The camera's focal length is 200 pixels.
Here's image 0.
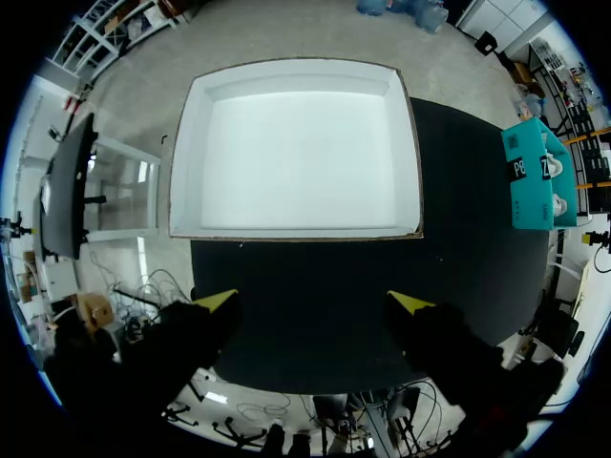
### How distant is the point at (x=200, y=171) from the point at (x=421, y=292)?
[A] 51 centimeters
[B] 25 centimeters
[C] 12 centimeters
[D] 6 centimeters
[A] 51 centimeters

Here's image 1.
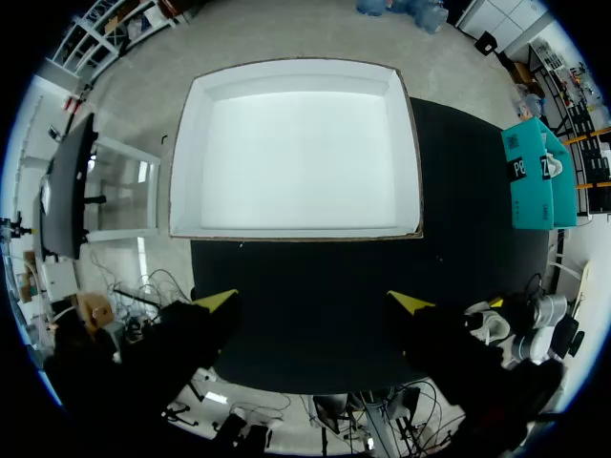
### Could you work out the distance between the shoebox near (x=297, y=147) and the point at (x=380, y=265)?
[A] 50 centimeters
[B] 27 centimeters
[B] 27 centimeters

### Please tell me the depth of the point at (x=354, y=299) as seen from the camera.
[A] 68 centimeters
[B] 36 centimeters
[B] 36 centimeters

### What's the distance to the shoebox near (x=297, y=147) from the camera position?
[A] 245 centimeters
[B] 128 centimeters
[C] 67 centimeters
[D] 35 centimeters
[D] 35 centimeters

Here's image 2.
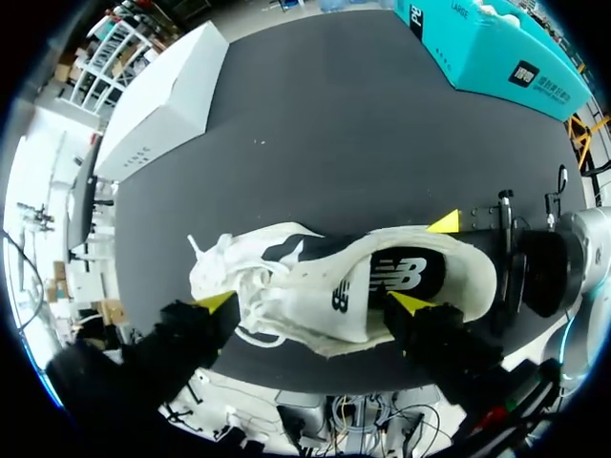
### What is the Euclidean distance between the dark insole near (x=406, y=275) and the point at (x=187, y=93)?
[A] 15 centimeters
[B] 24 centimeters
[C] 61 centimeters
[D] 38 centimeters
[D] 38 centimeters

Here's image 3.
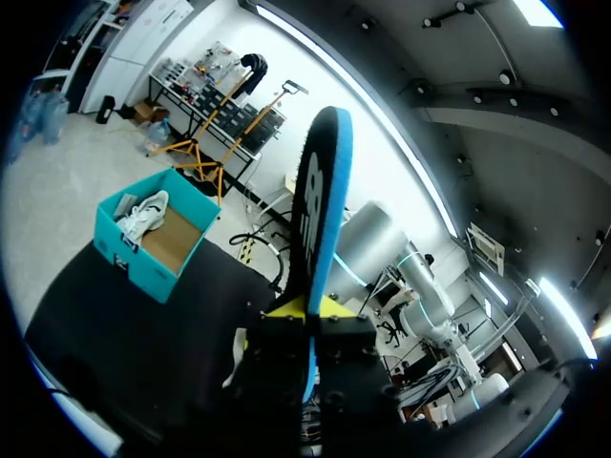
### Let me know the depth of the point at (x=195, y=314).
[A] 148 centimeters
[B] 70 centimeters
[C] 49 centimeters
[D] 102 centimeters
[C] 49 centimeters

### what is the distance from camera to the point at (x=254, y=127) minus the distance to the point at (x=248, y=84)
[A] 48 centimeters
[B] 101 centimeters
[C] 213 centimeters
[A] 48 centimeters

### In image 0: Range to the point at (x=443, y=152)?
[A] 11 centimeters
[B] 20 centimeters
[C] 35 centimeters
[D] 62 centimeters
[C] 35 centimeters

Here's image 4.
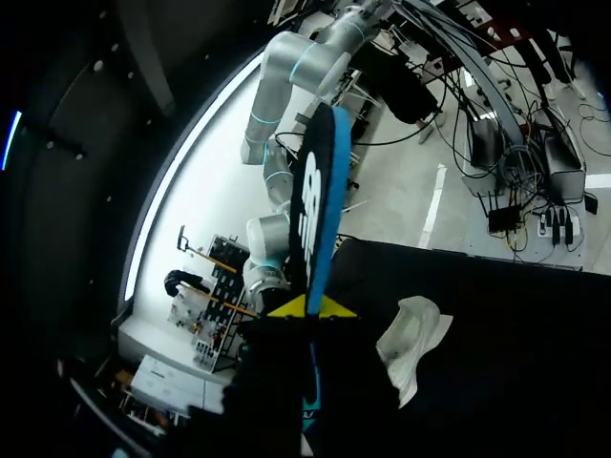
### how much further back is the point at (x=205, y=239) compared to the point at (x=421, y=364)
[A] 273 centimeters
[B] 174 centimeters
[A] 273 centimeters

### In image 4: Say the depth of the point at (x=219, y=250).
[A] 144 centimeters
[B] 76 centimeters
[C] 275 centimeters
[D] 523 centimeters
[C] 275 centimeters

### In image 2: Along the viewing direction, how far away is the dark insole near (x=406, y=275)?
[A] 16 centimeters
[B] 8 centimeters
[A] 16 centimeters

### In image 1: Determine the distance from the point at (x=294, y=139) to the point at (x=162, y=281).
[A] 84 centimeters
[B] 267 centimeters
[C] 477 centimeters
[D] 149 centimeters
[D] 149 centimeters

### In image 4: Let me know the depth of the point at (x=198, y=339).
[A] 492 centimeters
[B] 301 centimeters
[B] 301 centimeters

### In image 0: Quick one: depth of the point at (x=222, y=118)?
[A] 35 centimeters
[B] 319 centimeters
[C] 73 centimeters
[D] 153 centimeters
[A] 35 centimeters

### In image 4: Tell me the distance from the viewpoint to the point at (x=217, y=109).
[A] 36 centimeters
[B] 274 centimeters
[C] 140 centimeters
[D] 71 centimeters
[B] 274 centimeters

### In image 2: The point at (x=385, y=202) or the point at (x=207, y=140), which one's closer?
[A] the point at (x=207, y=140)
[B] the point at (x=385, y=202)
[B] the point at (x=385, y=202)

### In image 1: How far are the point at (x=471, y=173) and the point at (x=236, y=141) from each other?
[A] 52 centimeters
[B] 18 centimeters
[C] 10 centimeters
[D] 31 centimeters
[A] 52 centimeters

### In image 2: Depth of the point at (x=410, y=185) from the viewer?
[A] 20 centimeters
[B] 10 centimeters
[A] 20 centimeters

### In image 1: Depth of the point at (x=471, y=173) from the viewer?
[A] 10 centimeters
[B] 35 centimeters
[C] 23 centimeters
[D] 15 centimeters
[B] 35 centimeters

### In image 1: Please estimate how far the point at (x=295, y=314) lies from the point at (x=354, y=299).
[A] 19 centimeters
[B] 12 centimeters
[B] 12 centimeters

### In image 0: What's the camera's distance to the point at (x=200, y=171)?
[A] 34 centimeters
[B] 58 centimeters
[A] 34 centimeters

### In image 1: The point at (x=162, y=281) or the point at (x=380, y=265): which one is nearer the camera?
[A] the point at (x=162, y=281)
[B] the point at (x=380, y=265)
[B] the point at (x=380, y=265)

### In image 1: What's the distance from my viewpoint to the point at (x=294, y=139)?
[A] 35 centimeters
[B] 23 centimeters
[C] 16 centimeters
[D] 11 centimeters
[A] 35 centimeters

